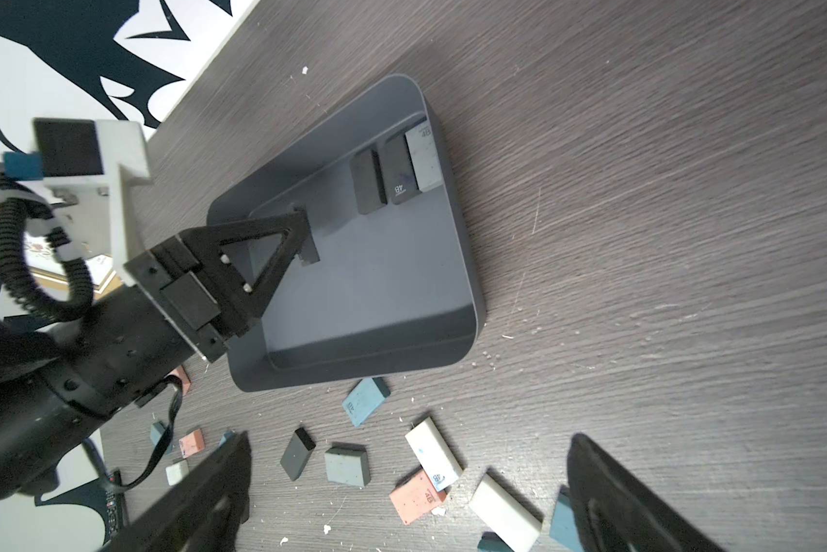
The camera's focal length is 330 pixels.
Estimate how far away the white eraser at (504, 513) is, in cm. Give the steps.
Real span: about 2.7 cm
Opposite edges: (491, 529), (516, 501)
Apparent span = sqrt((516 - 491)^2 + (529 - 501)^2) = 38 px
Depth = focal length * real span / apparent span = 330 * 2.7 / 38 = 23.4 cm
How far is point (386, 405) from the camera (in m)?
0.285
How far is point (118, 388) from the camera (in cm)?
17.6
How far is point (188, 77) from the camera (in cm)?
47.3
